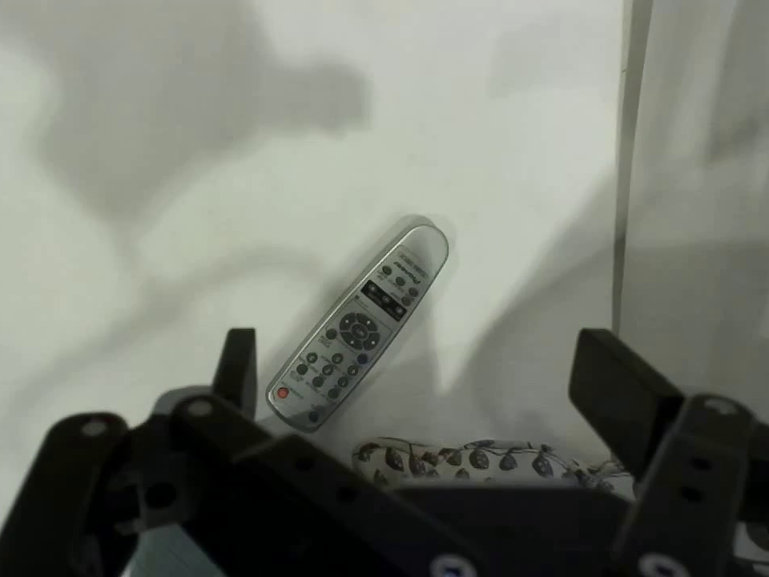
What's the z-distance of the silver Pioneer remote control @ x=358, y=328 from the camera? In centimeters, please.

The silver Pioneer remote control @ x=358, y=328 has a depth from the camera of 39.5 centimeters.

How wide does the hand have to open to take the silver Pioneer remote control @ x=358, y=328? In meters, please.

Measured across, the silver Pioneer remote control @ x=358, y=328 comes to 0.047 meters.

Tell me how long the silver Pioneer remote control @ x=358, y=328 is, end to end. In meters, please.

In real life, the silver Pioneer remote control @ x=358, y=328 is about 0.169 meters long.

